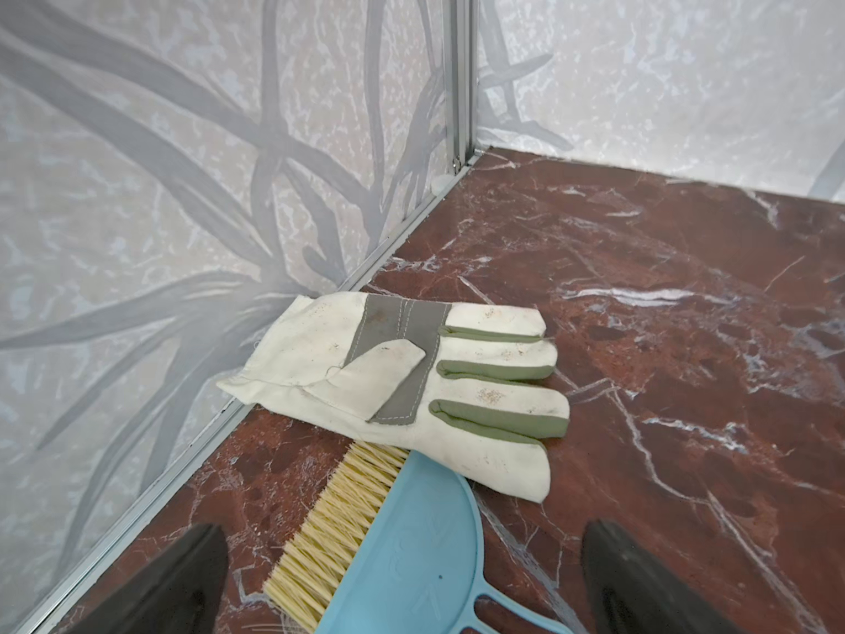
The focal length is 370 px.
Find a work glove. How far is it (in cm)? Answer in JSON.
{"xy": [395, 371], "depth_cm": 27.8}
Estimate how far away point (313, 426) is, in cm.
27.2
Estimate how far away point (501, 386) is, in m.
0.26
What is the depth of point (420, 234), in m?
0.40
